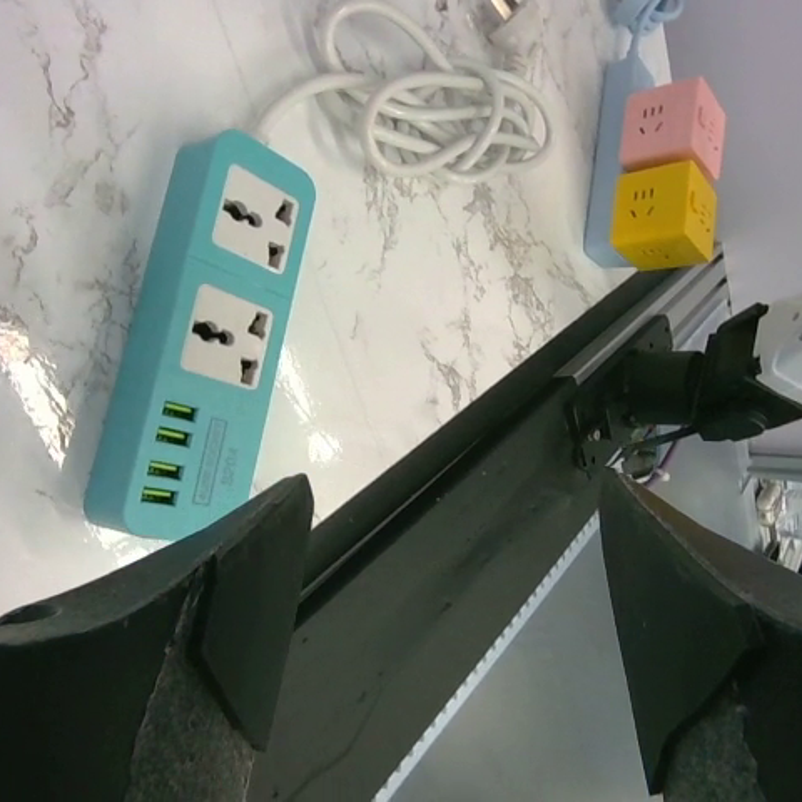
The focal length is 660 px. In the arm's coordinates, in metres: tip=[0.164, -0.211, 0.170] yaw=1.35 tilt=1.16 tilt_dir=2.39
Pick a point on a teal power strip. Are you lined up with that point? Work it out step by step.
Teal power strip: at (191, 400)
Where the gripper would land if it went straight down: (174, 464)
Error right in the image ≈ 0.006 m
Error up in the image ≈ 0.024 m
Image right, in the arm's axes = (cos(yaw), sin(yaw)) = (cos(1.35), sin(1.35)) = (0.219, 0.976)
Image up, in the arm's axes = (-sin(yaw), cos(yaw)) = (-0.976, 0.219)
Move = error right * image right + error up * image up = 0.006 * (0.219, 0.976) + 0.024 * (-0.976, 0.219) = (-0.022, 0.011) m
Target = tip + move = (0.164, -0.211) + (-0.022, 0.011) = (0.142, -0.200) m
Distance to move = sqrt((-0.022)^2 + 0.011^2) = 0.025 m
Lined up (within 0.02 m)? 0.025 >= 0.02, so no
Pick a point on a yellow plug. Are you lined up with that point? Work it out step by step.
Yellow plug: at (667, 204)
Where the gripper would land if it went straight down: (174, 464)
Error right in the image ≈ 0.343 m
Error up in the image ≈ 0.172 m
Image right, in the arm's axes = (cos(yaw), sin(yaw)) = (cos(1.35), sin(1.35)) = (0.219, 0.976)
Image up, in the arm's axes = (-sin(yaw), cos(yaw)) = (-0.976, 0.219)
Move = error right * image right + error up * image up = 0.343 * (0.219, 0.976) + 0.172 * (-0.976, 0.219) = (-0.093, 0.372) m
Target = tip + move = (0.164, -0.211) + (-0.093, 0.372) = (0.071, 0.161) m
Distance to move = sqrt((-0.093)^2 + 0.372^2) = 0.383 m
Lined up (within 0.02 m)? 0.383 >= 0.02, so no
